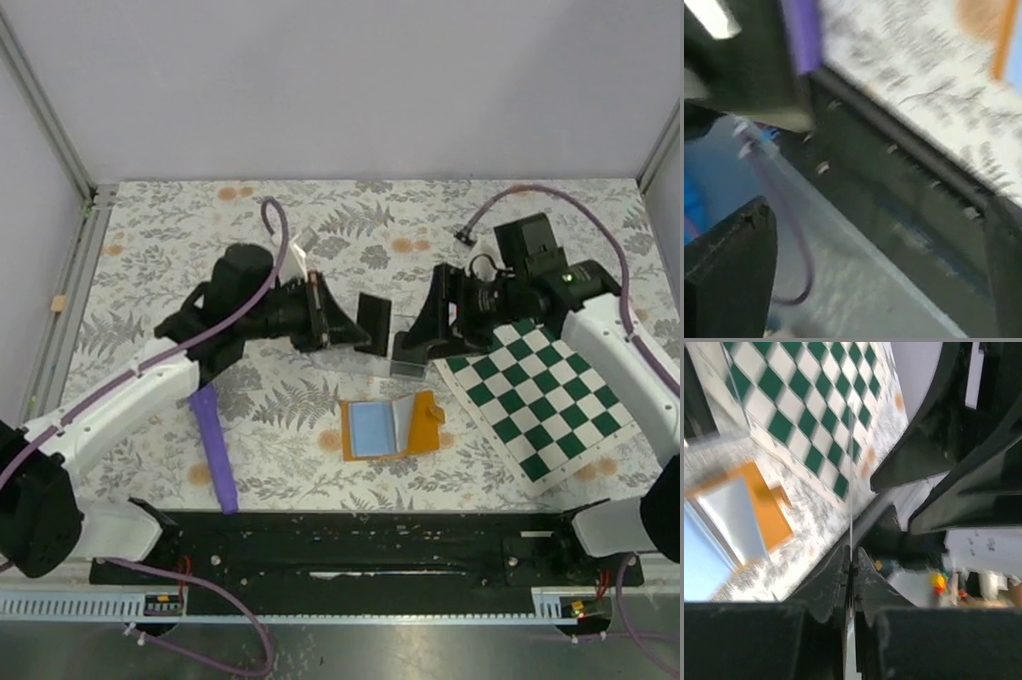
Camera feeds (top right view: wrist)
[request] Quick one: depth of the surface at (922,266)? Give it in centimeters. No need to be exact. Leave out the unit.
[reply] 51
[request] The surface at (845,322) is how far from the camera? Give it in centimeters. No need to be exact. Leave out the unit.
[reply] 67
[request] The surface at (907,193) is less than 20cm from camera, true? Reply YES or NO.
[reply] NO.
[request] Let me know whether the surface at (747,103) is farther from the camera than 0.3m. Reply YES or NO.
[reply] NO.
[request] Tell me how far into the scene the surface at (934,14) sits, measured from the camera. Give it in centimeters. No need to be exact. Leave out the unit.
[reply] 39
